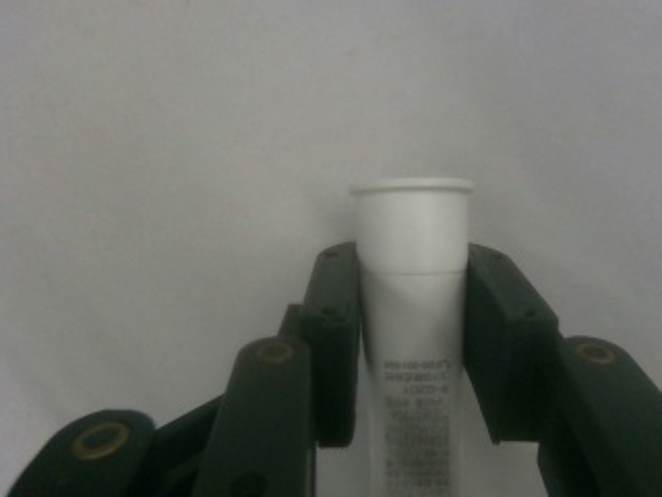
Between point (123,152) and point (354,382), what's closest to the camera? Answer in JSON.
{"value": "point (354,382)"}
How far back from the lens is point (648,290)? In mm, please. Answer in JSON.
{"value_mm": 112}
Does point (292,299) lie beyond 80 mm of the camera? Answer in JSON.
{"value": true}
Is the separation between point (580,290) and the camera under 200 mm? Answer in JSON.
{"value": true}
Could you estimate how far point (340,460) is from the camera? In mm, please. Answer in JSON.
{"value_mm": 104}
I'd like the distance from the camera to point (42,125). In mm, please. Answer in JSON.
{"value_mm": 135}
